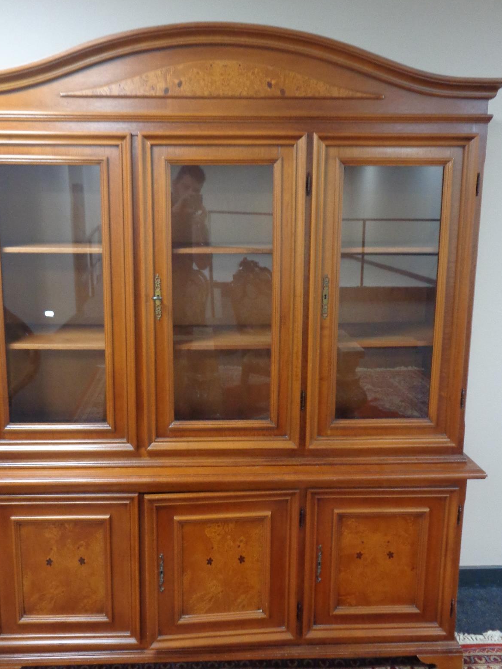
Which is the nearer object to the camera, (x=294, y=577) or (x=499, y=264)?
(x=294, y=577)

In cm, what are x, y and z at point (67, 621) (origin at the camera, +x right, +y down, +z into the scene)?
(-55, 86, 167)

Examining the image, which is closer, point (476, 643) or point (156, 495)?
point (156, 495)

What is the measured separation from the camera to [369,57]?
1451 millimetres

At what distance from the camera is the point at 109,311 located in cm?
154

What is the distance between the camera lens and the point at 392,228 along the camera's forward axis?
1.62m

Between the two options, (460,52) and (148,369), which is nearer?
(148,369)

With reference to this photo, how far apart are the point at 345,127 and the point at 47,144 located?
0.80m

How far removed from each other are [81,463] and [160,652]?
63cm

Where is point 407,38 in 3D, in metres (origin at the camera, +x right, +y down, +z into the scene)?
(0.52, -0.99, 1.85)

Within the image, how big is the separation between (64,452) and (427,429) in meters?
1.07

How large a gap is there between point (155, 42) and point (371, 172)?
68 centimetres

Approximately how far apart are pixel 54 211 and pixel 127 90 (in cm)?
39

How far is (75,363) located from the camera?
1611 mm

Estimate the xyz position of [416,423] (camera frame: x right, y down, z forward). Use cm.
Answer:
(49, 26, 168)

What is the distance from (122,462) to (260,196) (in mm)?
857

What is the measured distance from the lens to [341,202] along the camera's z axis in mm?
1548

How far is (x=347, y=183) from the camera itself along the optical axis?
155cm

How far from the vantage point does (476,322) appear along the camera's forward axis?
6.68 feet

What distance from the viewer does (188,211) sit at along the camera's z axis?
155 cm

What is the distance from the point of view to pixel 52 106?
1.43 meters
